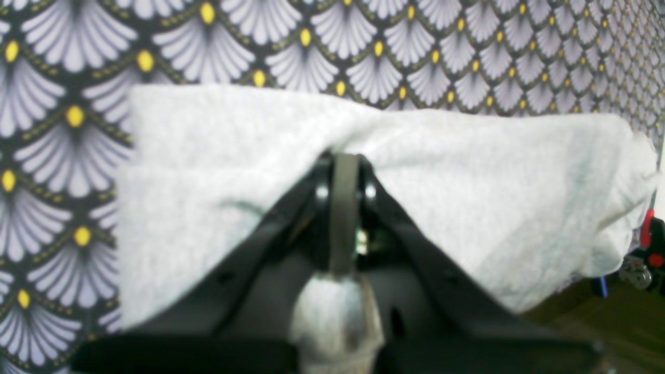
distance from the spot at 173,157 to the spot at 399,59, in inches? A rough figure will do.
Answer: 4 inches.
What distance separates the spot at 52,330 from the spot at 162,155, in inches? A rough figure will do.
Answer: 3 inches.
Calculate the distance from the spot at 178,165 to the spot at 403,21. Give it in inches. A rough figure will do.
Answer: 5 inches.
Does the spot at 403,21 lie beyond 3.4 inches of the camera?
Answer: Yes.
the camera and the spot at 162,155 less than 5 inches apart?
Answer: Yes.
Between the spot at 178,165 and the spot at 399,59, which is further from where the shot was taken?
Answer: The spot at 399,59.
